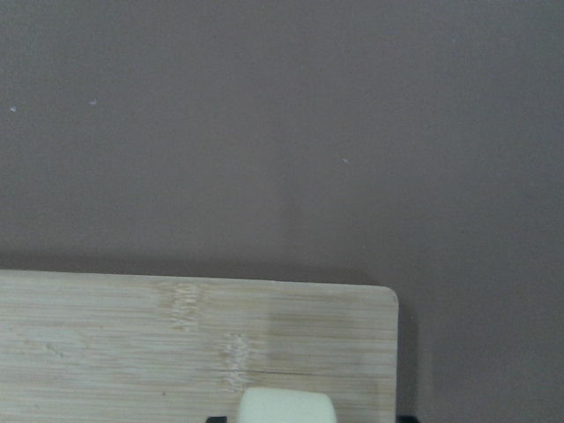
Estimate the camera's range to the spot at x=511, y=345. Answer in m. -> 0.180
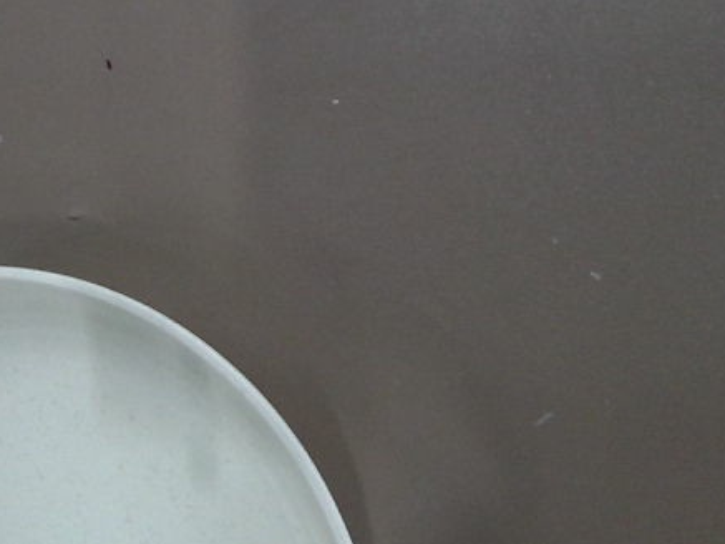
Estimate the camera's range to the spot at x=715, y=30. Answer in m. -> 0.192
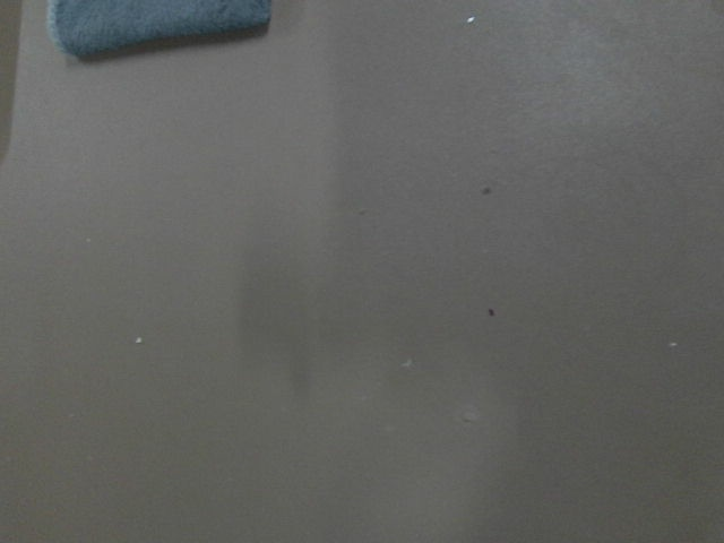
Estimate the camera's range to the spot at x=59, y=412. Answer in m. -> 0.275
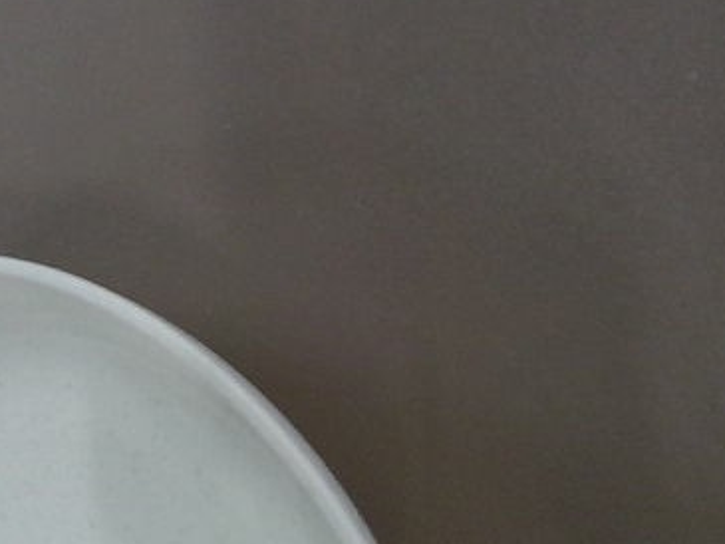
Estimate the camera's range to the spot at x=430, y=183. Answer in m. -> 0.178
